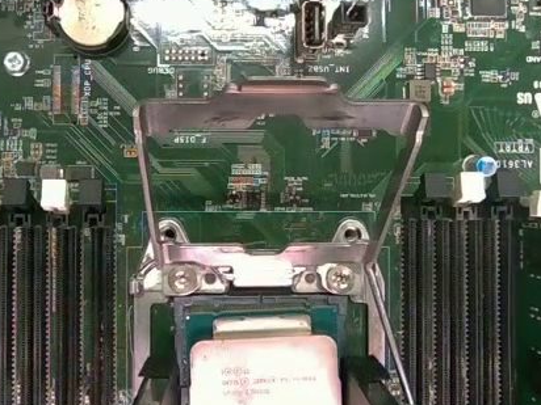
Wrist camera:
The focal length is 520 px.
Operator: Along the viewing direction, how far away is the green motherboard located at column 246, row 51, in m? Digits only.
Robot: 0.159
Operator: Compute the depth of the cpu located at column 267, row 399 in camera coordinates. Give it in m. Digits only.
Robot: 0.150
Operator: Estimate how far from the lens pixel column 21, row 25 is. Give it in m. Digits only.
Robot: 0.152
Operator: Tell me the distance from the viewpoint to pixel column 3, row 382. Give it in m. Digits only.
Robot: 0.152
